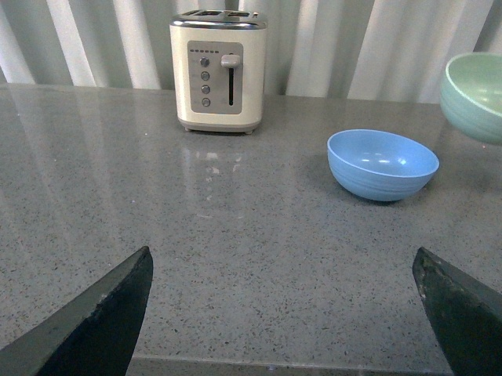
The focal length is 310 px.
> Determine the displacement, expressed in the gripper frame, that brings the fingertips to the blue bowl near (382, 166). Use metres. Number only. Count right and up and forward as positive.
0.179, -0.121, 0.326
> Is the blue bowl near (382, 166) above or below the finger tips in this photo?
Above.
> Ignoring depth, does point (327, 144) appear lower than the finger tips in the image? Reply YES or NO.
NO.
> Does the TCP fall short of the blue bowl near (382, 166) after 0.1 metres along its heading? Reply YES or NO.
YES.
